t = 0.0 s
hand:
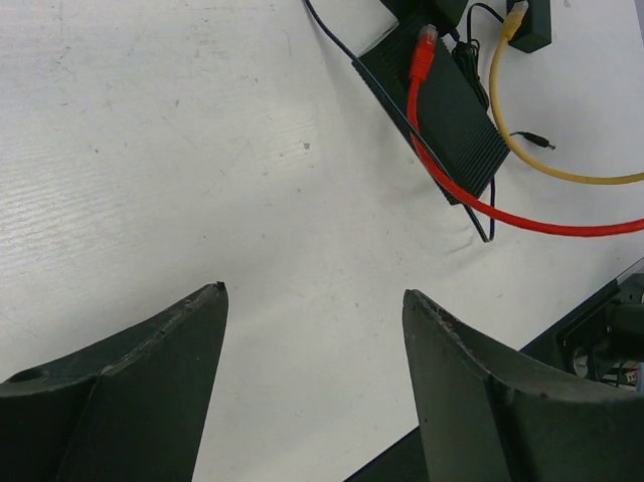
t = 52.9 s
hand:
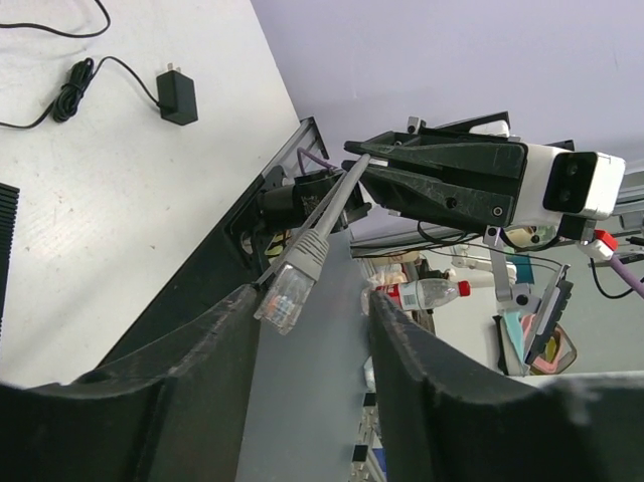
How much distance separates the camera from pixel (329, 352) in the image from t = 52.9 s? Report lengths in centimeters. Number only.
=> 76.9
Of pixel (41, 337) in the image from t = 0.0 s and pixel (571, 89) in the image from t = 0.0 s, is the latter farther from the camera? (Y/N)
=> Y
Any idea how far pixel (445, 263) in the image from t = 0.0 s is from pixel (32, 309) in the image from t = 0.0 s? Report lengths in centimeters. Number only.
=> 27.9
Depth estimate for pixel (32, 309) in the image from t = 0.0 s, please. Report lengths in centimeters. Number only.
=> 20.6
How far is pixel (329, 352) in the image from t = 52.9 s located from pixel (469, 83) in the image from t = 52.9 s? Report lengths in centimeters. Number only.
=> 52.9
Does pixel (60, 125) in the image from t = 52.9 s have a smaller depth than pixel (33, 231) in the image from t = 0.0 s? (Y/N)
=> N
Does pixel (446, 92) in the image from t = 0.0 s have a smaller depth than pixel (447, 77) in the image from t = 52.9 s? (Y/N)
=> Y
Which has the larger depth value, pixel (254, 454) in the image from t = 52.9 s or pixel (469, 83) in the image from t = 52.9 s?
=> pixel (469, 83) in the image from t = 52.9 s
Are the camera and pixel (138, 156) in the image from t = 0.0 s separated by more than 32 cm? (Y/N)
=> N
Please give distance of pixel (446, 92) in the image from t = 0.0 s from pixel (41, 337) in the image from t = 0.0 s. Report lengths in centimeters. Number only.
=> 30.3
